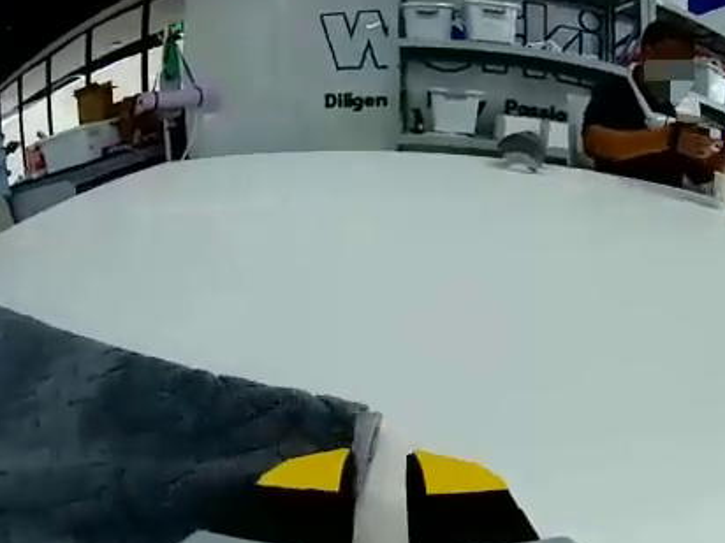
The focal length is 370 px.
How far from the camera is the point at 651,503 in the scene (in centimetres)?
10.0

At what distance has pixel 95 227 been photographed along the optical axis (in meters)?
0.488

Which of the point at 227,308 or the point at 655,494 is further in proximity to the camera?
the point at 227,308

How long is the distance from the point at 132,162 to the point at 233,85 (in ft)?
3.031

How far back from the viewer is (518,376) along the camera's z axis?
189 millimetres

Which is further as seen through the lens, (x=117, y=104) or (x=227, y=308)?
(x=117, y=104)

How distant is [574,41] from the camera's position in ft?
6.275

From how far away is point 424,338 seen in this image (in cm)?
22.8

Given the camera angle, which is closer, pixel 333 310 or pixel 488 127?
pixel 333 310

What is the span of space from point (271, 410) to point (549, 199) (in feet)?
1.813

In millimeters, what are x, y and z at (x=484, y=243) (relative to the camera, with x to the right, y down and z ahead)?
(126, -29, 368)

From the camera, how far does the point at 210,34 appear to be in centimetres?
221.2

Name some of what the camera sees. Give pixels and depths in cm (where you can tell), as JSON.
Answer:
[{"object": "towel", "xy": [64, 429]}, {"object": "table", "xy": [558, 297], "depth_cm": 26.5}, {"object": "person", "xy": [666, 108]}]

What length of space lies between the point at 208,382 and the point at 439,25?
2.118 m

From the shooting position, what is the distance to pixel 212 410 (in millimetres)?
144

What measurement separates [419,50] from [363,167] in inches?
74.65

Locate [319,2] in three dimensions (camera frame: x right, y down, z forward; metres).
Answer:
(-0.337, -1.923, 2.135)

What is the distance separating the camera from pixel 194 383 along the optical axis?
0.159m
